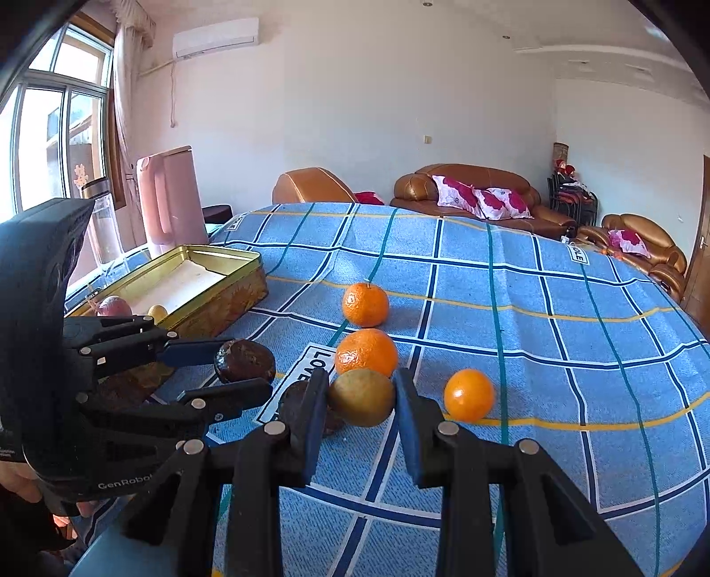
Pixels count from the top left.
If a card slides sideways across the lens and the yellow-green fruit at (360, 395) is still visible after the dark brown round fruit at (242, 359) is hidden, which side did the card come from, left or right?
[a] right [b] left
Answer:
[b]
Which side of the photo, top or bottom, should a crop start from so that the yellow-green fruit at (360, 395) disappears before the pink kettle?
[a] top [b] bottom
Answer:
[b]
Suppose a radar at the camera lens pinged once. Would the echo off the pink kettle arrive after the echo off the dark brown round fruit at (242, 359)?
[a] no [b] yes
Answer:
[b]
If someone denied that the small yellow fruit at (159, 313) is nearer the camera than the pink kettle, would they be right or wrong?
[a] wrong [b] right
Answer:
[a]
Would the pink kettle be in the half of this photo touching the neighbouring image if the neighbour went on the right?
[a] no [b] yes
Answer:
[a]
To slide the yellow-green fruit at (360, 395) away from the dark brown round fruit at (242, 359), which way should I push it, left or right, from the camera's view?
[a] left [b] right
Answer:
[b]
